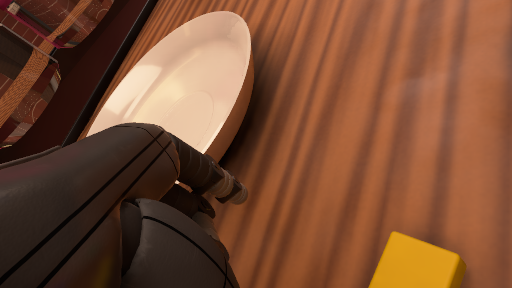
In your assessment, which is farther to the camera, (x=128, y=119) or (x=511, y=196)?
(x=128, y=119)

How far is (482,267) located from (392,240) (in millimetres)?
37

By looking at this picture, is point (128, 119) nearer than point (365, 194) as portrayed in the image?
No

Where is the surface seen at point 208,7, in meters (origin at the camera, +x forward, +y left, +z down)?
(0.497, 0.068, -0.195)

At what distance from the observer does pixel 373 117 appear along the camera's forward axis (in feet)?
0.729

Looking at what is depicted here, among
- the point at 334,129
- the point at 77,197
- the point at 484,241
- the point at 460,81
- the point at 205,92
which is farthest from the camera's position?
the point at 205,92

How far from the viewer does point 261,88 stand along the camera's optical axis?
315 mm

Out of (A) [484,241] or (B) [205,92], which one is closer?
(A) [484,241]

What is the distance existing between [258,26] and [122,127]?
0.302 metres

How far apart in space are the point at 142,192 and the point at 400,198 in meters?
0.145

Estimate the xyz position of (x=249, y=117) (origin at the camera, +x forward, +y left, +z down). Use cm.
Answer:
(30.3, 0.6, -2.3)

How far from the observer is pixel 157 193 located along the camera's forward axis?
95 millimetres

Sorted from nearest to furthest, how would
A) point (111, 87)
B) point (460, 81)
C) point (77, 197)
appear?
point (77, 197), point (460, 81), point (111, 87)

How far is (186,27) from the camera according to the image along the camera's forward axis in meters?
0.389

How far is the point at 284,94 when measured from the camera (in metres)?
0.290

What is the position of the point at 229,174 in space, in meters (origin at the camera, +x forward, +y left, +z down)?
(0.166, 0.013, 0.015)

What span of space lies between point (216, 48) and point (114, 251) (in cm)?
33.2

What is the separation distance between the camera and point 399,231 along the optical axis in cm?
17.6

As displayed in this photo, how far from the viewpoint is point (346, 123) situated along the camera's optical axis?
233mm

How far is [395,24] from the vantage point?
0.828 ft

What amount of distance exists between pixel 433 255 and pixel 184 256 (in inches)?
4.63

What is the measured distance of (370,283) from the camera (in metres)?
0.157

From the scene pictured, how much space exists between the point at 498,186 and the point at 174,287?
155mm
